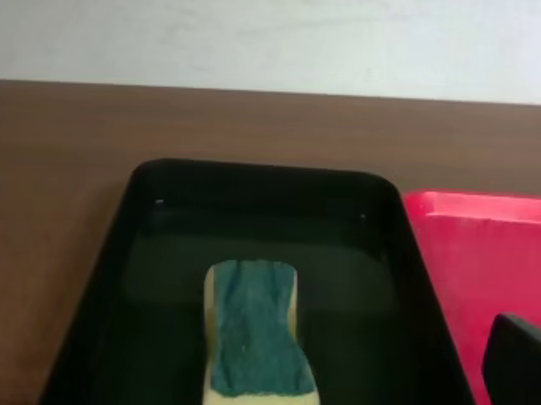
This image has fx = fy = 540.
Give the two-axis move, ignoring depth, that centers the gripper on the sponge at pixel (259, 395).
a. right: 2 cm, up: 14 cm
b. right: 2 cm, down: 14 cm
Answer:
b
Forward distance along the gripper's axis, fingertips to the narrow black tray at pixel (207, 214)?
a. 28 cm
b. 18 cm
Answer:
a
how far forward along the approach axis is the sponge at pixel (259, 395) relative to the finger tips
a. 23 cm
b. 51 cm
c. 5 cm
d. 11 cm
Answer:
d
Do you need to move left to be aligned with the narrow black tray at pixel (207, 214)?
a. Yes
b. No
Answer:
a
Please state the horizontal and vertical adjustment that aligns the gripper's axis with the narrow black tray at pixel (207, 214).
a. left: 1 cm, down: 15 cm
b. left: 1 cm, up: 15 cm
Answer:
a
